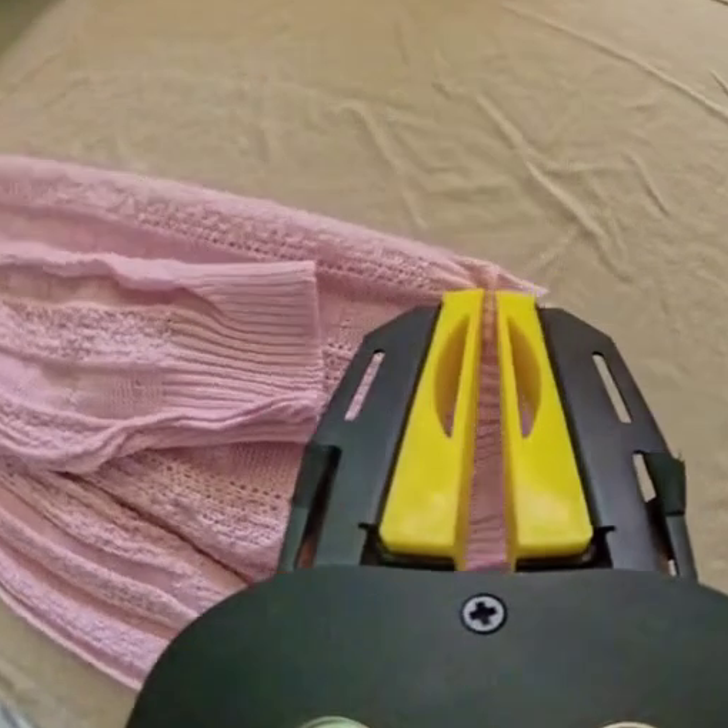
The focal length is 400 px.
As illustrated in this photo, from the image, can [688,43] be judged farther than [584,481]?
Yes

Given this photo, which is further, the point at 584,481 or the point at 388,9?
the point at 388,9

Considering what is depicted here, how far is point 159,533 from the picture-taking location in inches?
6.14

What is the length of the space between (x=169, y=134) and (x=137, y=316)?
0.107m

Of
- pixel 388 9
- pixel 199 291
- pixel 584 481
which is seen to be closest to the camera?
pixel 584 481

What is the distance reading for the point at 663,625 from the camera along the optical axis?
0.125ft

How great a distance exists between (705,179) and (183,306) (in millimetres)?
292

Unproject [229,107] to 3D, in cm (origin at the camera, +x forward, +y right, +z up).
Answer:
(18.7, -8.1, 13.2)

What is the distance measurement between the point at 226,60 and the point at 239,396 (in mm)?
193

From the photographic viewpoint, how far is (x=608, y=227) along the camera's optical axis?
167mm

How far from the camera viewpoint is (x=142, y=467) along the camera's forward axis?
0.157 meters

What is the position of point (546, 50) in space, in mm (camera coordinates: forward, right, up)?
(179, 102, 194)

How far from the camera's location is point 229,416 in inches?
5.83

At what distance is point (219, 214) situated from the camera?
0.506ft

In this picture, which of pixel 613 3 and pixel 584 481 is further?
pixel 613 3

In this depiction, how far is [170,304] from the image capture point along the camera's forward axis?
6.09 inches

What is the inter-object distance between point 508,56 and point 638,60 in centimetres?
10.4

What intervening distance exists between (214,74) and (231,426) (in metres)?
0.193

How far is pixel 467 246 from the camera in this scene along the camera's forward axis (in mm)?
171

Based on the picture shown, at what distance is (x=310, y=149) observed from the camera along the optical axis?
18.1 cm

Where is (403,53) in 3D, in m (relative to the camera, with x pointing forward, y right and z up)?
(0.184, 0.012, 0.174)

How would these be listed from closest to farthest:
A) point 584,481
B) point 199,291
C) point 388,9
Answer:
1. point 584,481
2. point 199,291
3. point 388,9

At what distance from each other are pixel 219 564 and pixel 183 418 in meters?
0.061
